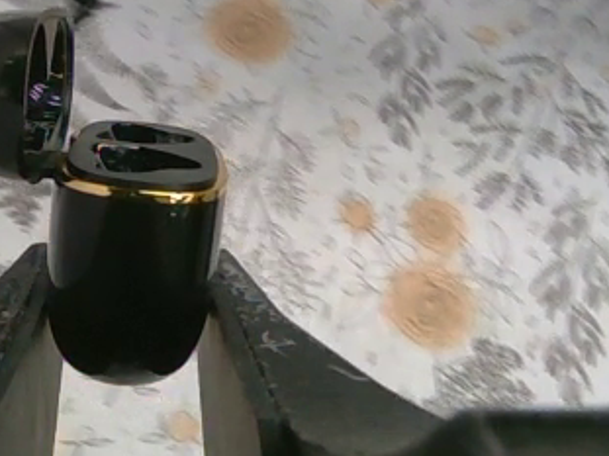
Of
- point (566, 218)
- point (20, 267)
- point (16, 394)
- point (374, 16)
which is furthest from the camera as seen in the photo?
point (374, 16)

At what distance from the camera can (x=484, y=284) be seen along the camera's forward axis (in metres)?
0.42

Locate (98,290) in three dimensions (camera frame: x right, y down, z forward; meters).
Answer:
(-0.026, 0.008, 0.105)

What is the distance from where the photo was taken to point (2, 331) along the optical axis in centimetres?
9.7

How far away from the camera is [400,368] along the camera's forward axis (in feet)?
1.30

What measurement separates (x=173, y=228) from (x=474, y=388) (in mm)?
320

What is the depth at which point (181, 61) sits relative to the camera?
43.9cm

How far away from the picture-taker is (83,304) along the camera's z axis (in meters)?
0.11

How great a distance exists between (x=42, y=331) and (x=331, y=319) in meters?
0.29

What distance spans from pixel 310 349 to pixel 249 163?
1.077ft

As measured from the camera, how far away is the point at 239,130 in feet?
1.41

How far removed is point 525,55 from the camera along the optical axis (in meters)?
0.48

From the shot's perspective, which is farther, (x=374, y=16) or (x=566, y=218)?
(x=374, y=16)

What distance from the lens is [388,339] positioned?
0.40 m

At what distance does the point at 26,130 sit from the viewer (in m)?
0.10

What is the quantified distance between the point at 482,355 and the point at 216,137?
161 mm

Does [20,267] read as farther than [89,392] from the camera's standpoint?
No

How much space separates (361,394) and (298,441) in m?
0.02

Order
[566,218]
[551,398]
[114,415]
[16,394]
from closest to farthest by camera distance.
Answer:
[16,394]
[114,415]
[551,398]
[566,218]

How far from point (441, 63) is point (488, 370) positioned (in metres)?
0.16

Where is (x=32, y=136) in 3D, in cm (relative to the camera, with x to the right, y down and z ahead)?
(-3.4, -1.1, 10.0)

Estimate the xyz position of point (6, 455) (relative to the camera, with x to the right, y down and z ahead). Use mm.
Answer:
(-31, 24, 86)
